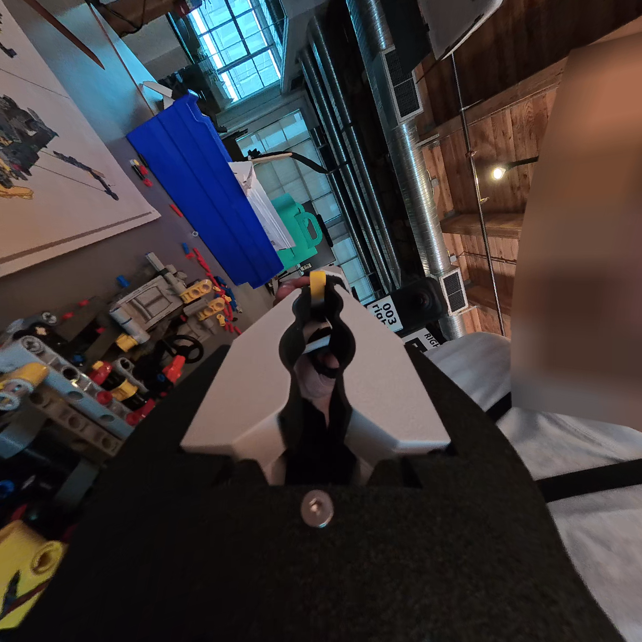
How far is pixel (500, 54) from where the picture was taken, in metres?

Roughly 2.519 m

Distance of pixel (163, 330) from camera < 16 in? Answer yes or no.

Yes

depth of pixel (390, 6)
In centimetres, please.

Roughly 64.2 cm

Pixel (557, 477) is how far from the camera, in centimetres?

Roughly 22.6 cm

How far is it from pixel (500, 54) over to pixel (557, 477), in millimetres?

Roughly 3788 mm

